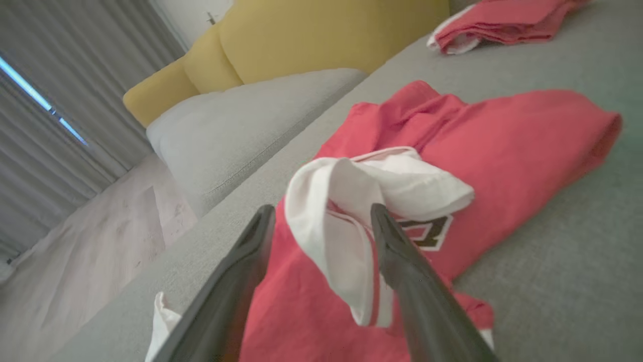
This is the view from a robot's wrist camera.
I'd like to know the distance between the point at <236, 282> and the point at <147, 31>. Measure in centimeters. Digits only.
=> 376.8
I'd like to know the distance between the point at <581, 231> and the point at <79, 101>. Measure in centimeters. Digits only.
=> 377.3
I'd like to know the distance between the point at <546, 185> and the point at <306, 30>. Measure in centimeters. Digits only.
=> 83.7
the depth at the point at <306, 30>, in centimeters? Digits only.
=> 76.8
Estimate the distance between the camera and the point at <546, 185>. Measure in centimeters. Digits only.
=> 12.1
